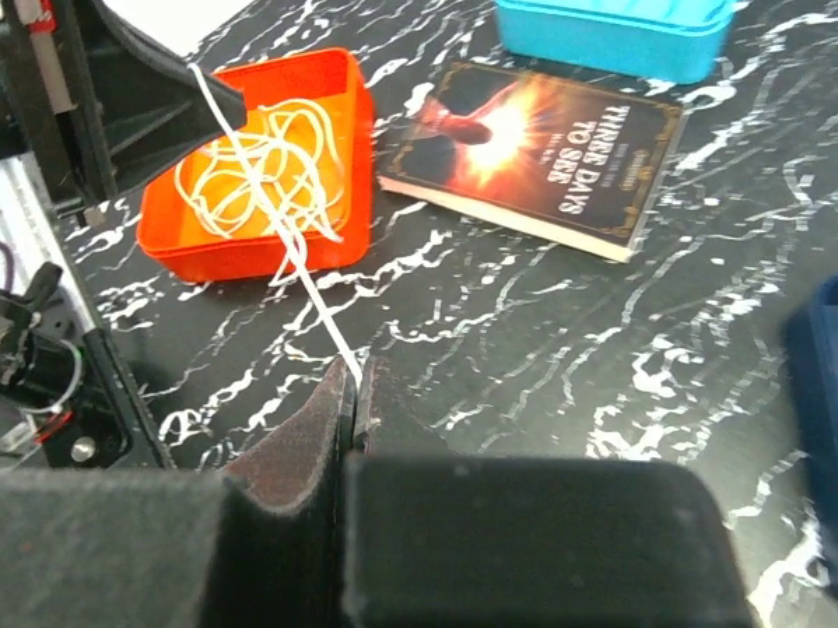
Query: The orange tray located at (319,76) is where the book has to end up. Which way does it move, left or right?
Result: left
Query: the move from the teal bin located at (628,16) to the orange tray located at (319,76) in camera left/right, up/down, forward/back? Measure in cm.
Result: left: 24.8 / down: 1.1 / forward: 9.7
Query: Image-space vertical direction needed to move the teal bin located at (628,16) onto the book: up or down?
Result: down
